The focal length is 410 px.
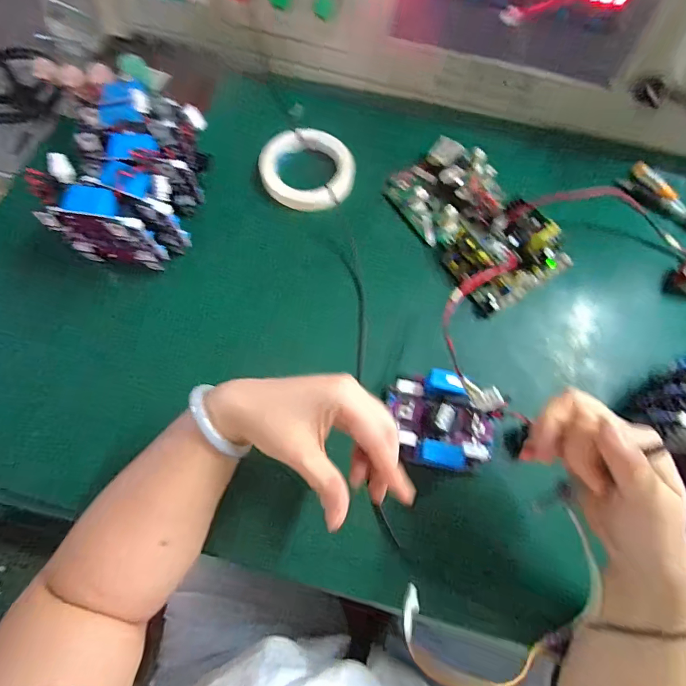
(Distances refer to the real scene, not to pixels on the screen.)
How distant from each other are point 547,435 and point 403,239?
266 millimetres

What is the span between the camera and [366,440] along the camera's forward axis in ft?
0.907

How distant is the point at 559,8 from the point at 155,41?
1.595 feet

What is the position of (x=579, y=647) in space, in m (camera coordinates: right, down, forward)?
(0.190, 0.245, 0.327)

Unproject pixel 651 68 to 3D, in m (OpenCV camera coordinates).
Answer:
(0.320, -0.286, 0.423)

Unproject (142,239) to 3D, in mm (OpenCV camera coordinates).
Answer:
(-187, -96, 379)

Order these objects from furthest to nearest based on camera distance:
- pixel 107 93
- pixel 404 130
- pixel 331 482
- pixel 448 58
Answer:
pixel 404 130 → pixel 448 58 → pixel 107 93 → pixel 331 482

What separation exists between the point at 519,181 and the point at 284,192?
0.276 meters

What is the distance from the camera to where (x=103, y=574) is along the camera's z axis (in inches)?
11.38

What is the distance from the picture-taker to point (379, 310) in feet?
1.380

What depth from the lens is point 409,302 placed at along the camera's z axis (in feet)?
1.403

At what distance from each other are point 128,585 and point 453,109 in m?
0.591

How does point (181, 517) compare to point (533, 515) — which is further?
point (533, 515)

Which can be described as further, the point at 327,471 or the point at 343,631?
the point at 343,631

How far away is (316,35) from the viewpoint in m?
0.473

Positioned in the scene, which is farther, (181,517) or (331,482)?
(181,517)

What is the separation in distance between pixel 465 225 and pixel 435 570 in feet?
1.146

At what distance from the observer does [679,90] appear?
1.428 ft

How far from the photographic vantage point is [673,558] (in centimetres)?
25.5

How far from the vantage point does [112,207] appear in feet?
1.217

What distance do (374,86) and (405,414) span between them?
0.407 metres

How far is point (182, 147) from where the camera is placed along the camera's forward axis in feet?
1.455

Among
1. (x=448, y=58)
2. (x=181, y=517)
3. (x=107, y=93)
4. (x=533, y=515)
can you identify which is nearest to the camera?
(x=181, y=517)
